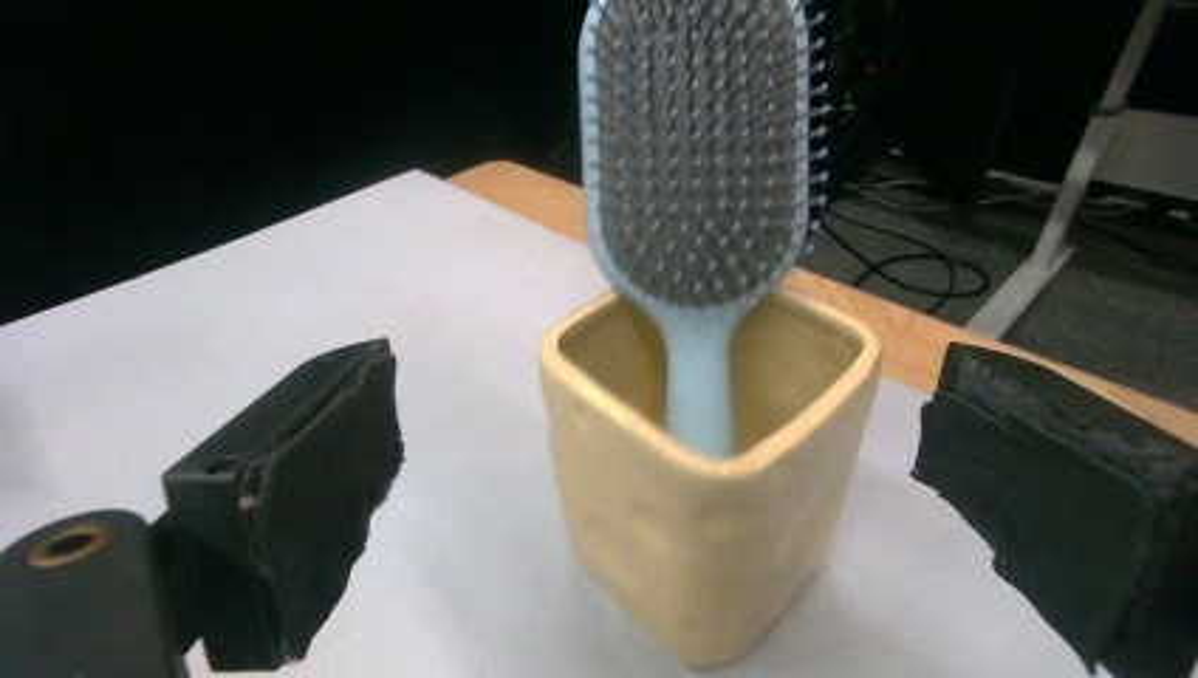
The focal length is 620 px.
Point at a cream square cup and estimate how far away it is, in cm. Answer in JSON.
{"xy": [702, 532], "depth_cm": 15.9}
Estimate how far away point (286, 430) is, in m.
0.066
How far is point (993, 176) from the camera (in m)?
1.817
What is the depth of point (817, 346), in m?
0.201
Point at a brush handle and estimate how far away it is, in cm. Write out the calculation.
Position in the image: (696, 331)
Opposite edges: (668, 382), (730, 382)
Span in the image = 730 - 668 = 62 px
Physical span ≈ 2.1 cm
Distance from the camera = focal length × physical span / span in the image = 620 × 2.1 / 62 = 21.0 cm
